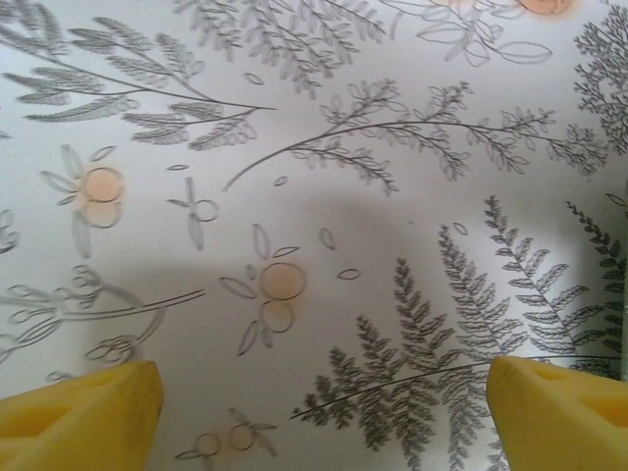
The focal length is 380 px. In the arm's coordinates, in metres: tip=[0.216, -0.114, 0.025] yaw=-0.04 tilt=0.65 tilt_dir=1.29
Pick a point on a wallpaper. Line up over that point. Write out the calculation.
Wallpaper: pixel (317, 206)
Spot straight below the gripper: (315, 366)
Error right in the picture: about 0.001 m
Error up in the picture: about 0.047 m
Picture right, in the arm's axes = (cos(yaw), sin(yaw)) = (cos(-0.04), sin(-0.04)) = (0.999, -0.040)
Picture up, in the arm's axes = (-sin(yaw), cos(yaw)) = (0.040, 0.999)
Move = error right * picture right + error up * picture up = 0.001 * (0.999, -0.040) + 0.047 * (0.040, 0.999) = (0.003, 0.047) m
Target = tip + move = (0.216, -0.114) + (0.003, 0.047) = (0.219, -0.067) m
Length of the move = sqrt(0.003^2 + 0.047^2) = 0.047 m
Lined up already (within 0.02 m)? 0.047 >= 0.02, so no
